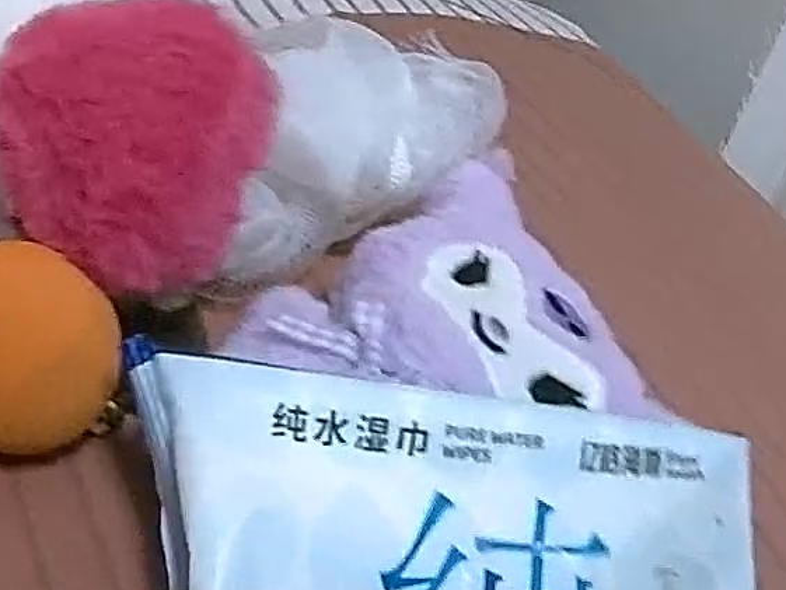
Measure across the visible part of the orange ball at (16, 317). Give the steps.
True size ≈ 4.1 cm
Edge pixels: (16, 241), (16, 460)
Size in the image = 460 − 241 = 219 px
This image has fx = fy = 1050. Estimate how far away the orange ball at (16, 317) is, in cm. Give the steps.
Distance = focal length × true size / size in the image = 1050 × 4.1 / 219 = 19.7 cm
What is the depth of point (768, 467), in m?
0.258
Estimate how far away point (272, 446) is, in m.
0.157
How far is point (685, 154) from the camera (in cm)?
38.3
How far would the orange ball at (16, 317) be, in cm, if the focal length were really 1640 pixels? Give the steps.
Distance = focal length × true size / size in the image = 1640 × 4.1 / 219 = 30.7 cm
